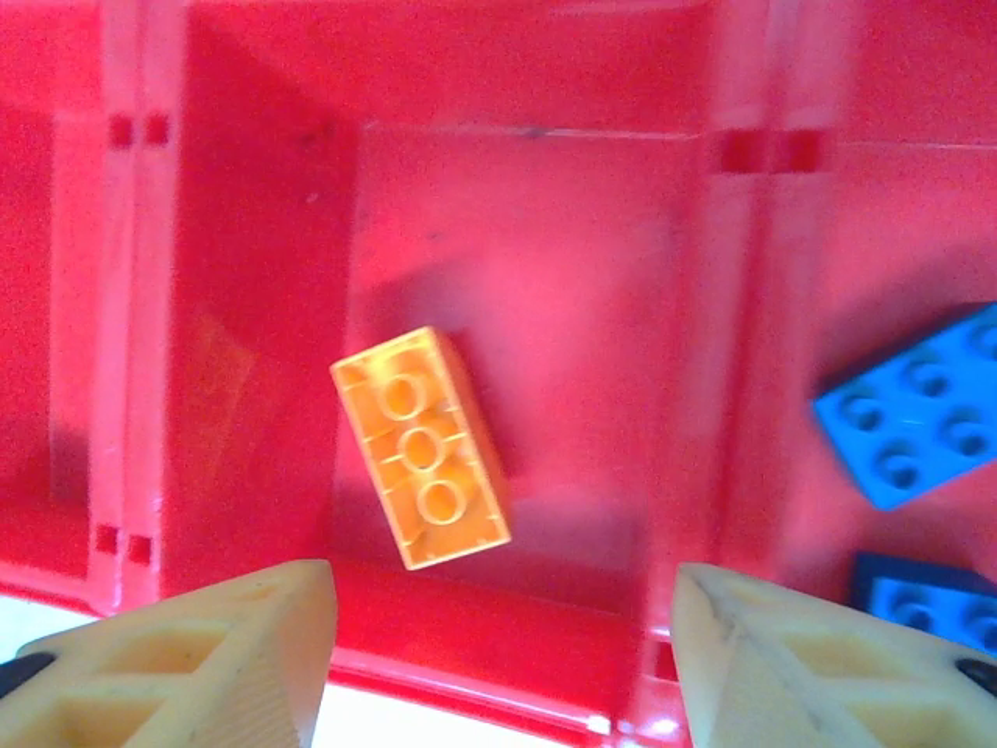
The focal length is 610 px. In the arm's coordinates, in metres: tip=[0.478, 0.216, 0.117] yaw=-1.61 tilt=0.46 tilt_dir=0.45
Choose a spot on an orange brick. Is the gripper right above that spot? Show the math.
Orange brick: pixel (419, 448)
Going straight down, the gripper lands at: (574, 465)
Offset right in the picture: about -0.042 m
Offset up in the picture: about 0.006 m
Picture right, in the arm's axes = (cos(yaw), sin(yaw)) = (cos(-1.61), sin(-1.61)) = (-0.039, -0.999)
Picture up, in the arm's axes = (-sin(yaw), cos(yaw)) = (0.999, -0.039)
Move = offset right * picture right + offset up * picture up = -0.042 * (-0.039, -0.999) + 0.006 * (0.999, -0.039) = (0.008, 0.042) m
Target = tip + move = (0.478, 0.216) + (0.008, 0.042) = (0.486, 0.258) m
Distance to move = sqrt(0.008^2 + 0.042^2) = 0.043 m
Lined up (within 0.02 m)? 0.043 >= 0.02, so no
